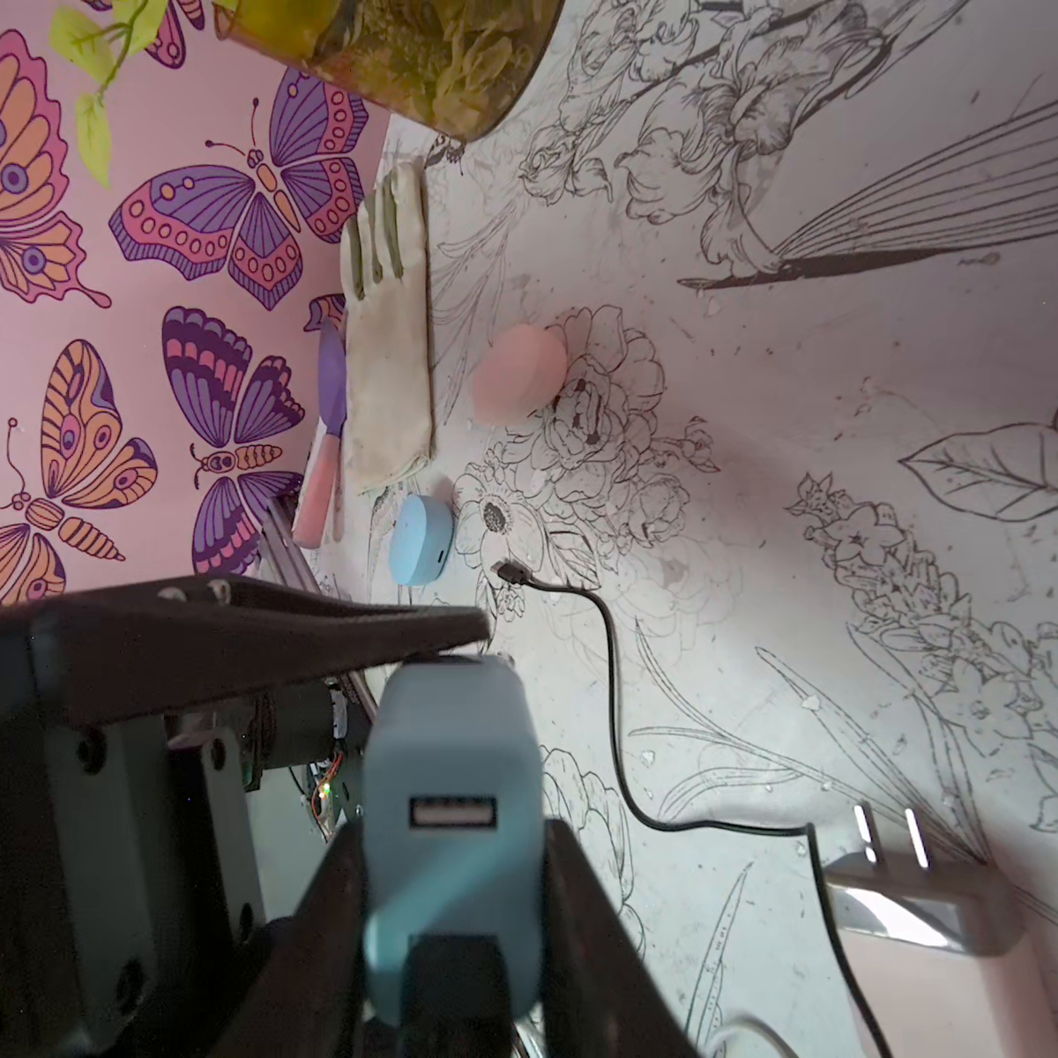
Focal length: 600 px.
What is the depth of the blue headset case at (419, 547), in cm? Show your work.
Real size ≈ 5.8 cm
Edges: (407, 586), (435, 497)
Size in the image = √((435 - 407)² + (586 - 497)²) = 93 px
Depth = focal length × real size / size in the image = 600 × 5.8 / 93 = 37.4 cm
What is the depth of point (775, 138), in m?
0.231
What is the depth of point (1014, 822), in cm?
16.0
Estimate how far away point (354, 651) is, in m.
0.113
